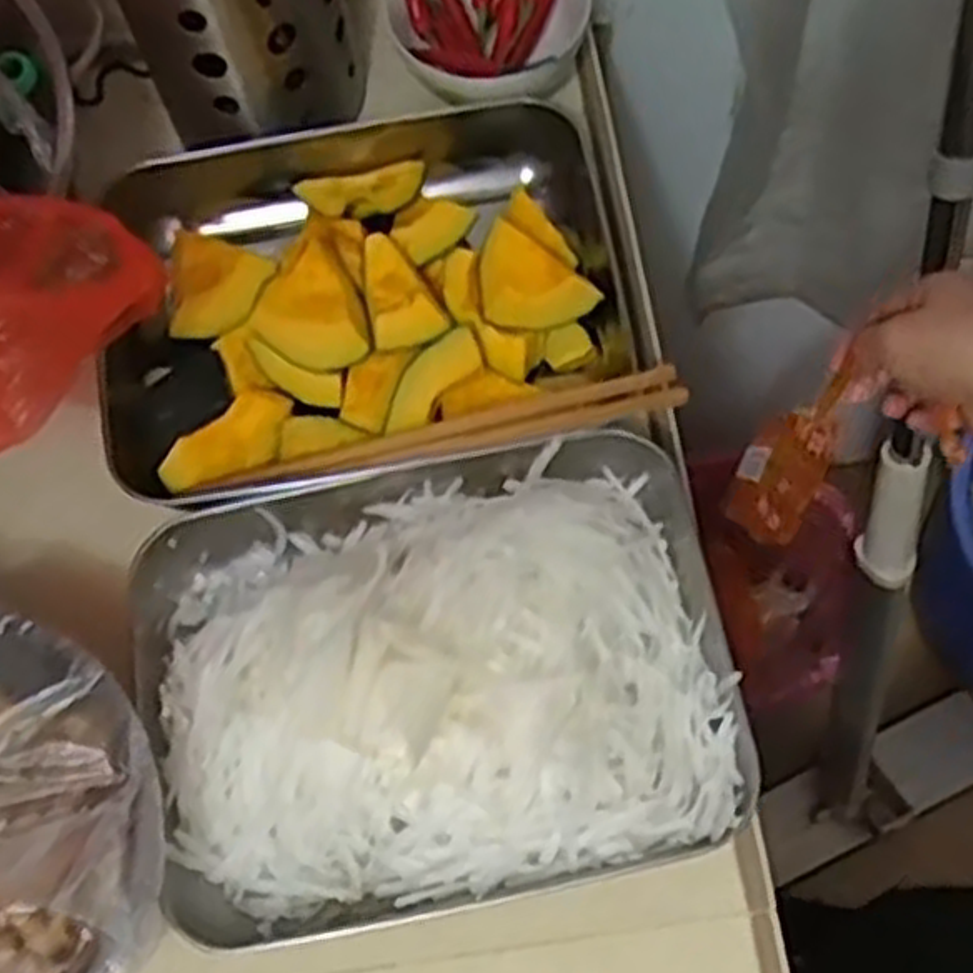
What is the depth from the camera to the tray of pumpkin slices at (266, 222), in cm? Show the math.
Opposite edges: (101, 402), (628, 288)
Physical size parallel to the image plane ~ 27.7 cm
Apparent size = sqrt((628 - 101)**2 + (402 - 288)**2) = 539 px
Focal length ~ 1120 px
Distance = focal length * physical size / apparent size = 1120 * 27.7 / 539 = 57.6 cm
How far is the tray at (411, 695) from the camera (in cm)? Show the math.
Opposite edges: (153, 751), (720, 627)
Physical size parallel to the image plane ~ 25.4 cm
Apparent size = sqrt((720 - 153)**2 + (751 - 627)**2) = 580 px
Distance = focal length * physical size / apparent size = 1120 * 25.4 / 580 = 49.0 cm
